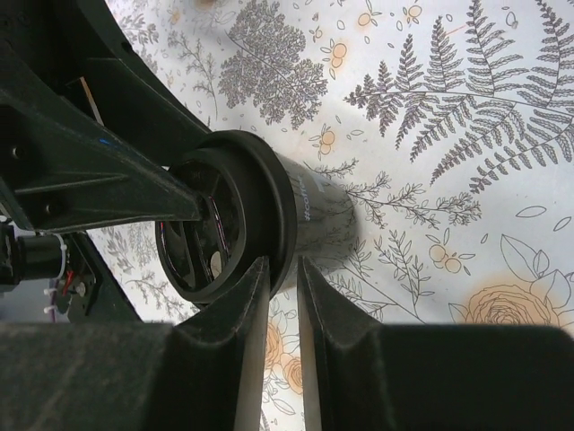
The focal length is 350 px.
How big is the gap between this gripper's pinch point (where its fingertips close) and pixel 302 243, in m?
0.02

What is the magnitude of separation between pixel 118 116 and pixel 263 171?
0.338 feet

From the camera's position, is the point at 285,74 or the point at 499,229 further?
the point at 285,74

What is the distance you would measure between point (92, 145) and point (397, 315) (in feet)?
0.60

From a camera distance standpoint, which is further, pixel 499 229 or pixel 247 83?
pixel 247 83

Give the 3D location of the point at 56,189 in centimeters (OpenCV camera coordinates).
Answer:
(-10.3, -1.4, 15.6)

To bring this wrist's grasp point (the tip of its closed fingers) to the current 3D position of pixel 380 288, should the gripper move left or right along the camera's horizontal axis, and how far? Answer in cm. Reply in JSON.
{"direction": "right", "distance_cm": 5.9}

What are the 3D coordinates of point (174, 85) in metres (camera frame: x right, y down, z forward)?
(-0.117, -0.138, 0.363)

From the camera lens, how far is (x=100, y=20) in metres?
0.17

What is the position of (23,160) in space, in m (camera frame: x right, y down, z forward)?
(-0.115, -0.026, 0.152)

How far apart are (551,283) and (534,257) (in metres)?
0.01

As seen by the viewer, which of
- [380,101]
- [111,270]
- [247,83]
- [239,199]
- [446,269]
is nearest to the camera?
[239,199]

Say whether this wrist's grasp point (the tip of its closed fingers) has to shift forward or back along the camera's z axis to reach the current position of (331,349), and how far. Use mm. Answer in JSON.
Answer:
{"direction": "back", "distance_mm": 105}

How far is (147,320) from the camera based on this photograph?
38.2cm

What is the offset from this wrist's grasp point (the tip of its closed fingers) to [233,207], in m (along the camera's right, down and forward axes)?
(-0.021, -0.024, 0.001)

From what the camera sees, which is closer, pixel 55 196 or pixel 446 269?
pixel 55 196

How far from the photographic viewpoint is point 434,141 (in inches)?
7.93

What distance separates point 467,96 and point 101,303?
466 millimetres

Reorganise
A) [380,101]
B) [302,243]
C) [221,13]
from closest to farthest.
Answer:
1. [302,243]
2. [380,101]
3. [221,13]

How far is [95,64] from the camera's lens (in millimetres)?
178

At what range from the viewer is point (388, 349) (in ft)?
0.11

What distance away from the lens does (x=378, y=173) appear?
22.2cm

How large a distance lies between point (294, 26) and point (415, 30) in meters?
0.10

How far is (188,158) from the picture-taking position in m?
0.16

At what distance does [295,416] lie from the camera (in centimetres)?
25.7

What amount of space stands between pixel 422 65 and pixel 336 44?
66mm

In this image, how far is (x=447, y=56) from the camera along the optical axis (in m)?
0.20
